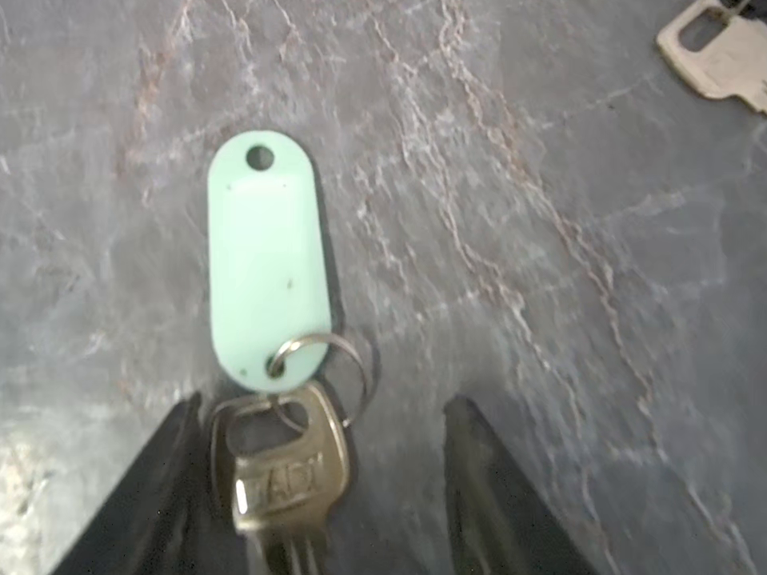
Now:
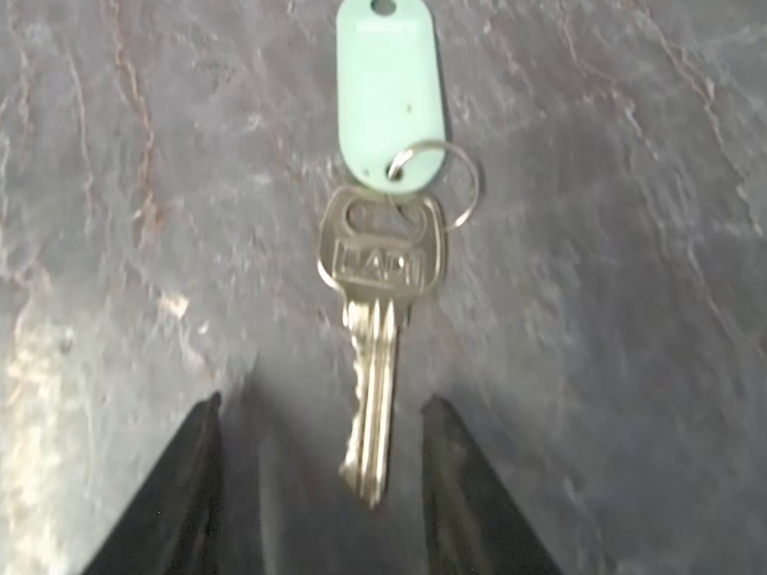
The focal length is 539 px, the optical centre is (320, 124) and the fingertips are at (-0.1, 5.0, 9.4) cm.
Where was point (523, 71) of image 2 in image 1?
[400, 264]
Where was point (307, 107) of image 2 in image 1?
[157, 320]
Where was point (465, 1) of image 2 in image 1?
[338, 179]
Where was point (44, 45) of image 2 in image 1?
out of view
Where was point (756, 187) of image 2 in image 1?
[659, 400]
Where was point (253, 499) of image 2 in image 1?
out of view
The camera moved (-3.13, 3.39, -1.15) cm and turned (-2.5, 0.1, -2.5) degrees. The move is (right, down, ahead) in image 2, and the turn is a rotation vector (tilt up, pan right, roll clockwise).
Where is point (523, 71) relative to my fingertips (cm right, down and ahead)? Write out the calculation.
Match in image 1: (400, 264)
Lens distortion: small
With the camera's turn undone = (400, 264) rotated by (2.5, -0.1, 2.5) degrees = (393, 242)
Disparity in y = 242 - 71 = 171 px
Pixels from centre = 242 - 124 = 118 px
Depth = (focal length * move down - pixels from centre * move ahead) / disparity = (539 * 3.39 - 118 * (-1.15)) / 171 = (1827.21 - (-135.7)) / 171 = 1962.91 / 171 = 11.5 cm
Right of the camera = (x - centre x) * depth / focal length = (523 - 320) * 11.5 / 539 = 4.3 cm
Down from the camera = (y - centre y) * depth / focal length = (71 - 124) * 11.5 / 539 = -1.1 cm
From the fingertips = (right, down, depth) - fingertips = (4.3, -1.1, 11.5) - (-0.1, 5.0, 9.4) = (4.4, -6.1, 2.1) cm
Between the fingers? no
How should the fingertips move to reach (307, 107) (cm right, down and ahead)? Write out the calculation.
Match in image 1: (157, 320)
Lens distortion: small
With the camera's turn undone = (157, 320) rotated by (2.5, -0.1, 2.5) degrees = (151, 287)
Disparity in y = 287 - 107 = 180 px
Pixels from centre = 287 - 124 = 163 px
Depth = (focal length * move down - pixels from centre * move ahead) / disparity = (539 * 3.39 - 163 * (-1.15)) / 180 = (1827.21 - (-187.45)) / 180 = 2014.66 / 180 = 11.2 cm
Right of the camera = (x - centre x) * depth / focal length = (307 - 320) * 11.2 / 539 = -0.3 cm
Down from the camera = (y - centre y) * depth / focal length = (107 - 124) * 11.2 / 539 = -0.4 cm
From the fingertips = (right, down, depth) - fingertips = (-0.3, -0.4, 11.2) - (-0.1, 5.0, 9.4) = (-0.2, -5.4, 1.8) cm
Between the fingers? no
